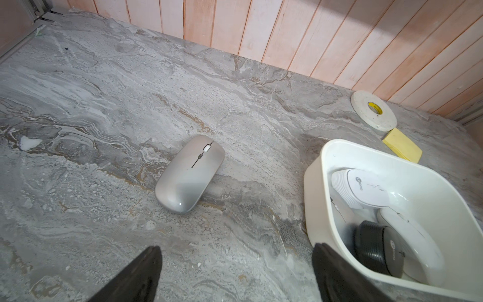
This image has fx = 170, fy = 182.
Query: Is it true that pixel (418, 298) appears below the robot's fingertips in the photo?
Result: yes
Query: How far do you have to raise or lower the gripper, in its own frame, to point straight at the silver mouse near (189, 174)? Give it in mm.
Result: down 27 mm
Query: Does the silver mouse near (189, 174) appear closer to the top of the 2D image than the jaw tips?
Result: yes
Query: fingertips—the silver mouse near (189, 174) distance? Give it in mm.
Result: 132 mm
